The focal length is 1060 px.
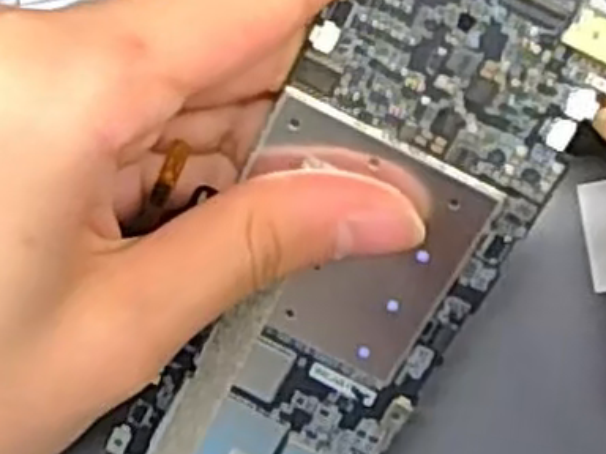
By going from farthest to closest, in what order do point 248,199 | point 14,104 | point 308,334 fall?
1. point 308,334
2. point 248,199
3. point 14,104

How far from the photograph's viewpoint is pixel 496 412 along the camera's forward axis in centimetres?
21.2

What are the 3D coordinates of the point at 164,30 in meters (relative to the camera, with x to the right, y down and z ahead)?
(-0.019, -0.026, 0.141)

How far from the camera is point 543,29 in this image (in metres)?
0.165

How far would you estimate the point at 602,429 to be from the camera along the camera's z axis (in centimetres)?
21.0

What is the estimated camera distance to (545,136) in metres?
0.169

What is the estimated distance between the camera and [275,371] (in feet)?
0.614

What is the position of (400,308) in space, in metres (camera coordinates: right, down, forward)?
(0.016, 0.014, 0.180)

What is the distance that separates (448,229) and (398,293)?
1.4 centimetres

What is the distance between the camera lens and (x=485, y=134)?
170 millimetres

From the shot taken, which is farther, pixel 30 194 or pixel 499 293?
pixel 499 293

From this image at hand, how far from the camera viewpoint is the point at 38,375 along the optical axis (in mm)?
142

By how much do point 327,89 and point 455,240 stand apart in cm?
3.2

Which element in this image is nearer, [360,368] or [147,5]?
[147,5]

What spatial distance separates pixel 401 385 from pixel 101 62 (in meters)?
0.082

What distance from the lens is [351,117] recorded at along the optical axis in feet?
0.563

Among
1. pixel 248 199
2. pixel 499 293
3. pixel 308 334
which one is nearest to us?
pixel 248 199

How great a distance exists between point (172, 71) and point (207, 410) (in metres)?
0.073

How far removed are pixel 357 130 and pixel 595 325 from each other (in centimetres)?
6.8

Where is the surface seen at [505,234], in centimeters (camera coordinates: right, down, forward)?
(3.2, 0.1, 17.5)

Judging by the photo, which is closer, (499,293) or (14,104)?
(14,104)

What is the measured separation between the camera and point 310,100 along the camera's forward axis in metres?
0.171

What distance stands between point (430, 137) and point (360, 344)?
0.037 meters
